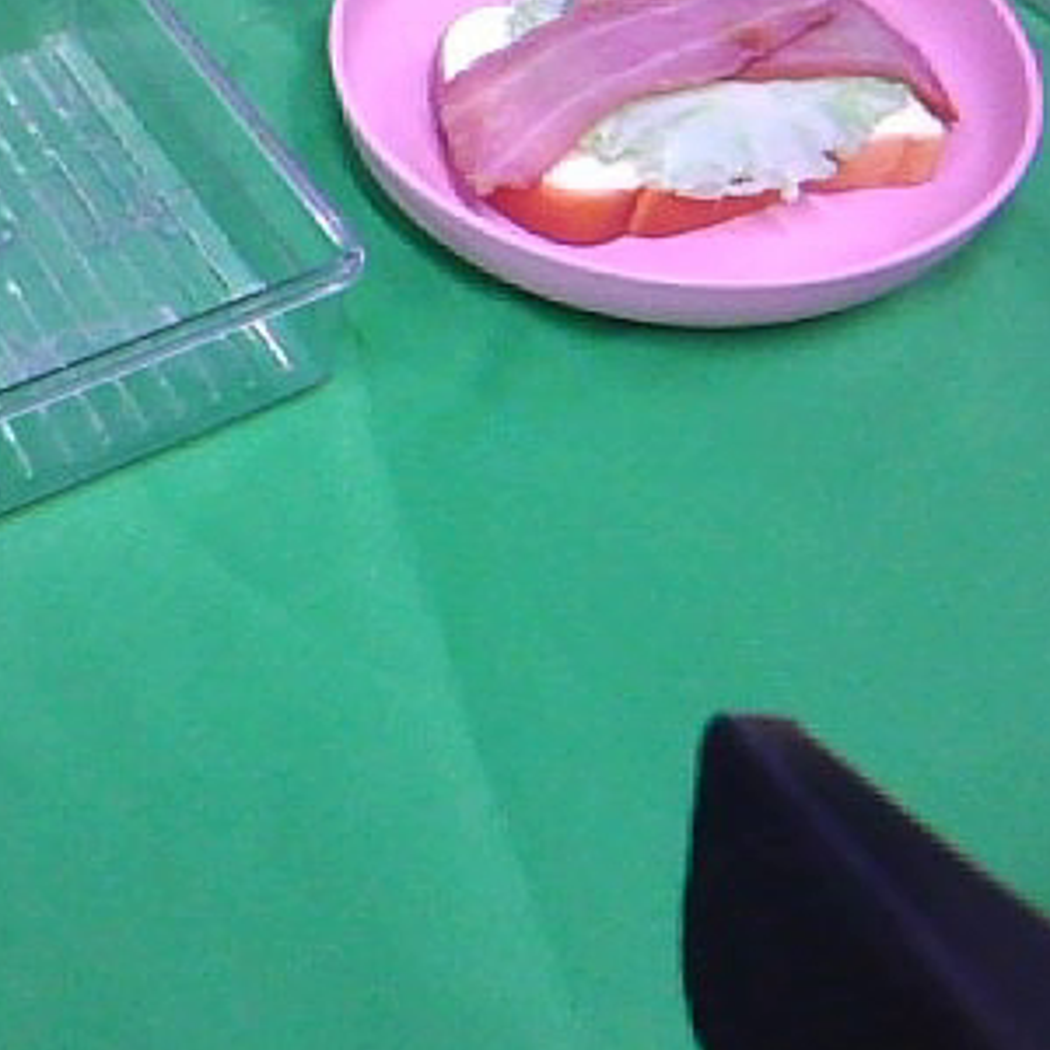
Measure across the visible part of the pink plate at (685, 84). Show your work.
True size: about 20.8 cm
Edge pixels: (337, 84), (1041, 84)
Size in pixels = 1041 - 337 = 704 px
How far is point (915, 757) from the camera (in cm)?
40.3
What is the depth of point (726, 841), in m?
0.11
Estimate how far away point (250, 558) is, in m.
0.44
